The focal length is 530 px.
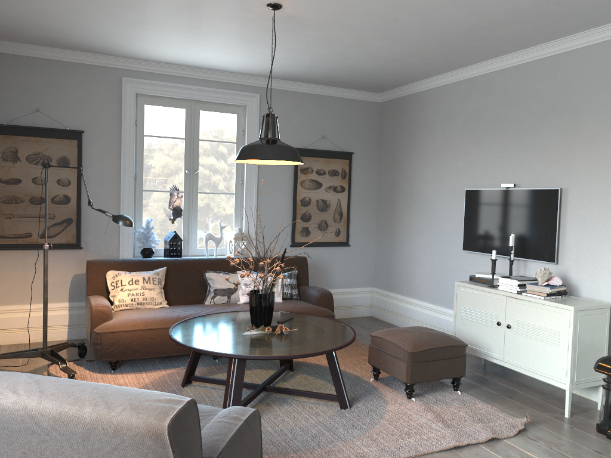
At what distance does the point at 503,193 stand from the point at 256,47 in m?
2.54

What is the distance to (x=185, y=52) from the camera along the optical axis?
4.87 metres

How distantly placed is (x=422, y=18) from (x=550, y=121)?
142 cm

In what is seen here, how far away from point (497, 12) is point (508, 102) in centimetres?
124

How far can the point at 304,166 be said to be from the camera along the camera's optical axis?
6.07 m

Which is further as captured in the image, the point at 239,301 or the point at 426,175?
the point at 426,175

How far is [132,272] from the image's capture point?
468cm

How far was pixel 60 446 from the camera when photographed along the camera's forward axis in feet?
5.30

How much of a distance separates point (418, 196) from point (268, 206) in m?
1.67

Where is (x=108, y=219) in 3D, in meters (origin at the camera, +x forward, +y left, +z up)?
(5.22, 1.95, 0.06)

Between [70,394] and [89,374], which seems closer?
[70,394]

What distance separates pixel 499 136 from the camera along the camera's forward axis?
4801mm

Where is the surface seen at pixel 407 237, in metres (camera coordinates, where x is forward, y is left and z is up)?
(6.02, -1.16, -0.13)

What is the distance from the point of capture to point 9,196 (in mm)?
4806

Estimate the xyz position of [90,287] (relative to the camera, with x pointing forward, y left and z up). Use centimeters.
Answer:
(460, 187, -54)

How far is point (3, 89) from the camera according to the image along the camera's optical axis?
4.78 m

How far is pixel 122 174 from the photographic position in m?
5.22

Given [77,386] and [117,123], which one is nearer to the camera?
[77,386]

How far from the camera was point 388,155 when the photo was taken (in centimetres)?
637

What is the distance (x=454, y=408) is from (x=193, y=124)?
3740 millimetres

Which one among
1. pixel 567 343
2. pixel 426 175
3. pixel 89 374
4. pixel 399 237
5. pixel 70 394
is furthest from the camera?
pixel 399 237

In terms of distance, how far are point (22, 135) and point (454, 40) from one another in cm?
387

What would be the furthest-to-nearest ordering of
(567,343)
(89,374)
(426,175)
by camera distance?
(426,175) > (89,374) > (567,343)
